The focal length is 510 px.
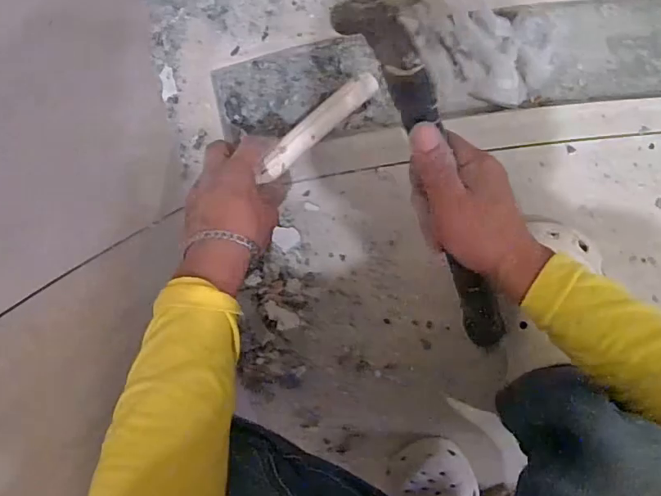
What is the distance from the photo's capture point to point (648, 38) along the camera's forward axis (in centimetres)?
42.7

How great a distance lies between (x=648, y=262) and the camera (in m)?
0.469

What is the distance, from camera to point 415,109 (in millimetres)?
323

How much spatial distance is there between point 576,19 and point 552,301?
0.325 m

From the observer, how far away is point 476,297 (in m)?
0.423

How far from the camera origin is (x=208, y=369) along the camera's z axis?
336 millimetres

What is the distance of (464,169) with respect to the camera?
13.19 inches

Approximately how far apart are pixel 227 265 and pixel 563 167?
0.335m

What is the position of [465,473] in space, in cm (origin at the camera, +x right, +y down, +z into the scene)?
(16.7, 28.1, 57.3)

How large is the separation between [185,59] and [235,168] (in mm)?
194

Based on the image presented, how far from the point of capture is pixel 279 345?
606 mm

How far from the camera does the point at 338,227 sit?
545mm

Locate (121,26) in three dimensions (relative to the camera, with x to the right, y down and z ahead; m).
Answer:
(-0.224, -0.236, 0.470)

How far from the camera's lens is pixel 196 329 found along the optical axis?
1.105 ft

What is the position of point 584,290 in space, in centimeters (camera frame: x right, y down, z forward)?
(17.6, 2.8, 32.1)
